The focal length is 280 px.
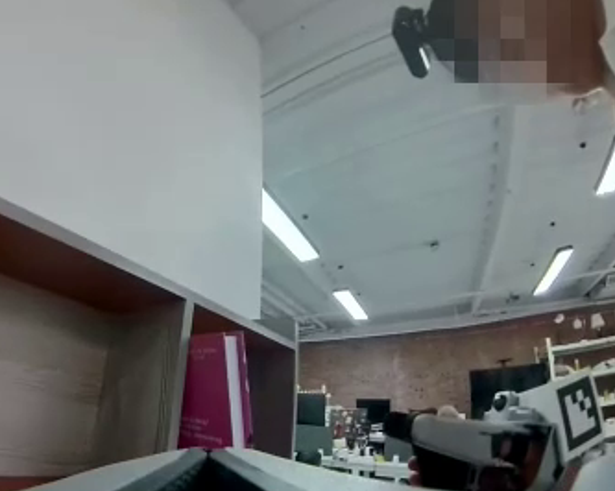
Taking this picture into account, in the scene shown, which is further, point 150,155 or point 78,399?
point 150,155

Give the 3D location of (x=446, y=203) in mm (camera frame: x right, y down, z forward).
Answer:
(1329, -424, 2815)

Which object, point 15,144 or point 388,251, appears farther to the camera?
point 388,251

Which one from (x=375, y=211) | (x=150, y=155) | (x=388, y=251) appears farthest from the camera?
(x=388, y=251)

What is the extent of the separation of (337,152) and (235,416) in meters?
2.241

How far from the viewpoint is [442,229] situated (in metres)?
3.156

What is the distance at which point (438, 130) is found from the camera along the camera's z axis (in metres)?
2.126

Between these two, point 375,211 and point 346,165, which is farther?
point 375,211

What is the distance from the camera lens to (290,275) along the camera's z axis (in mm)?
3922

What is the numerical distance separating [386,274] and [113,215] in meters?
3.853

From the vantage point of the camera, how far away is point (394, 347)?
4.945 m

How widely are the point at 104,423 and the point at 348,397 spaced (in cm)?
517.7

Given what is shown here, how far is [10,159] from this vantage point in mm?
207

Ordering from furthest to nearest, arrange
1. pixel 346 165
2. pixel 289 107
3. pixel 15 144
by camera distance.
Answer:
pixel 346 165
pixel 289 107
pixel 15 144

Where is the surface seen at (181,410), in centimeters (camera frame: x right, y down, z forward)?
(-10.9, 15.2, 20.8)

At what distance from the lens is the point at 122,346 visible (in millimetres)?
252

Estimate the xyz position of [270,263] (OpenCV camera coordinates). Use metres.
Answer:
(-0.460, 0.216, 3.596)

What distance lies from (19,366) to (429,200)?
3.031 meters

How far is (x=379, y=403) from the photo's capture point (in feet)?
14.039

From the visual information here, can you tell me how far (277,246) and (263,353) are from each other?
111.97 inches

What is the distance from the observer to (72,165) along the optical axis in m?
0.288

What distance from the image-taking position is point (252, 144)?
0.854 m

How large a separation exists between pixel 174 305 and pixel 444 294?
490.9 cm
